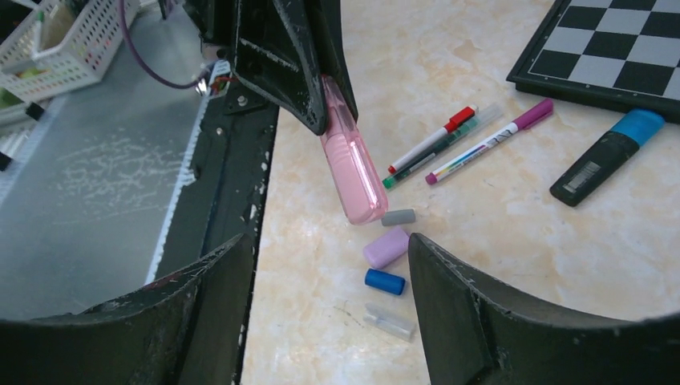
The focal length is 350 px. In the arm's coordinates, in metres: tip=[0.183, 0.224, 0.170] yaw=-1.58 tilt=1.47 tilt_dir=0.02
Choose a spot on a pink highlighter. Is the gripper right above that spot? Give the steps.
Pink highlighter: pixel (360, 188)
Where the gripper would land: (392, 326)
Gap right in the picture ≈ 0.011 m, after correcting for the viewing angle (in raw pixels, the point is left of the landing spot)
Gap up in the picture ≈ 0.033 m
Picture right, in the arm's axes = (cos(yaw), sin(yaw)) = (cos(-1.58), sin(-1.58)) = (-0.009, -1.000)
Picture up, in the arm's axes = (-sin(yaw), cos(yaw)) = (1.000, -0.009)
Move = gap right × picture right + gap up × picture up = 0.011 × (-0.009, -1.000) + 0.033 × (1.000, -0.009) = (0.033, -0.011) m
Goal = tip + move = (0.183, 0.224) + (0.033, -0.011) = (0.216, 0.213) m
Distance to move = √(0.033² + (-0.011)²) = 0.035 m
Lined up (within 0.02 m)? 0.035 ≥ 0.02, so no
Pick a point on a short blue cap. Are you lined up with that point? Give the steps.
Short blue cap: pixel (643, 122)
Where the gripper would land: (392, 326)
Gap right in the picture ≈ 0.225 m
Gap up in the picture ≈ 0.142 m
Picture right, in the arm's axes = (cos(yaw), sin(yaw)) = (cos(-1.58), sin(-1.58)) = (-0.009, -1.000)
Picture up, in the arm's axes = (-sin(yaw), cos(yaw)) = (1.000, -0.009)
Move = gap right × picture right + gap up × picture up = 0.225 × (-0.009, -1.000) + 0.142 × (1.000, -0.009) = (0.140, -0.226) m
Goal = tip + move = (0.183, 0.224) + (0.140, -0.226) = (0.323, -0.002) m
Distance to move = √(0.140² + (-0.226)²) = 0.266 m
Lined up (within 0.02 m)? 0.266 ≥ 0.02, so no
